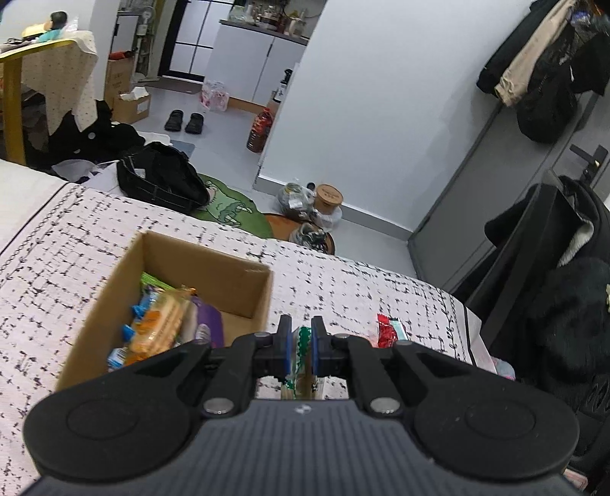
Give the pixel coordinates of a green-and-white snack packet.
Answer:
(299,363)

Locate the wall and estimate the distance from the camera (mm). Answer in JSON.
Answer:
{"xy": [356, 127], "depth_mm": 1185}

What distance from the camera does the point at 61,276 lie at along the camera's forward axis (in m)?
0.28

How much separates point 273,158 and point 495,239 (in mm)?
1046

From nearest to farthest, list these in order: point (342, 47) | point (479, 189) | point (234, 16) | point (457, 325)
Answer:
point (457, 325) < point (342, 47) < point (479, 189) < point (234, 16)

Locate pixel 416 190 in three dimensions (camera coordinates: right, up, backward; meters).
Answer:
(0.592, 0.335, -1.370)

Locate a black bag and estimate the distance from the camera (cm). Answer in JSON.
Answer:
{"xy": [160, 179], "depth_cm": 92.1}

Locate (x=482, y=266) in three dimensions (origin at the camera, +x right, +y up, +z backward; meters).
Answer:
(0.460, -0.030, -0.622)

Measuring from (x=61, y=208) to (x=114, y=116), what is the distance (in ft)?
4.90

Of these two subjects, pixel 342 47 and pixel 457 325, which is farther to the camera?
pixel 342 47

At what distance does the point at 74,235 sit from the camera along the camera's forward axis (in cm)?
33.0

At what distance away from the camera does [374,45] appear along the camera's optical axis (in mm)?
914

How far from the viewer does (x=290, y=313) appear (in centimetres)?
37.8

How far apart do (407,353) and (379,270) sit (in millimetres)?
430

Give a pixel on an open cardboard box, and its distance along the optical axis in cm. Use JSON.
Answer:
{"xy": [244, 277], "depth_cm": 30.3}

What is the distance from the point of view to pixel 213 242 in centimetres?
41.9

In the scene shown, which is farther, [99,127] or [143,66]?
[143,66]

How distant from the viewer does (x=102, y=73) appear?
1.07 metres

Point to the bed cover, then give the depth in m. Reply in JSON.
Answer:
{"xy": [381, 290], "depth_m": 0.457}

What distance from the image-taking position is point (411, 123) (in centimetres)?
113.6

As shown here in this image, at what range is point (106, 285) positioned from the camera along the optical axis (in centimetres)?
21.0

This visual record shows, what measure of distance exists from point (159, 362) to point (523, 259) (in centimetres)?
50.4
